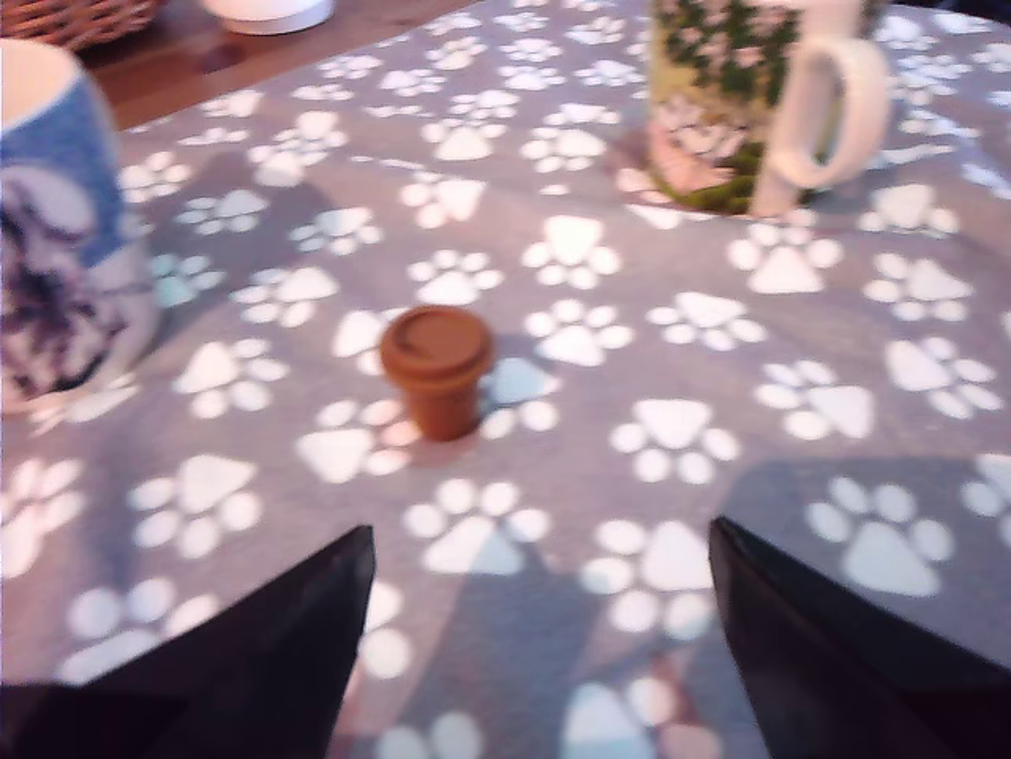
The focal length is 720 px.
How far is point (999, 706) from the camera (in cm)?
6.3
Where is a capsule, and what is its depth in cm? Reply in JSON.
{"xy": [435, 370], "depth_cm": 17.2}
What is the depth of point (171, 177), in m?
0.295
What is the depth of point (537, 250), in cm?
25.3
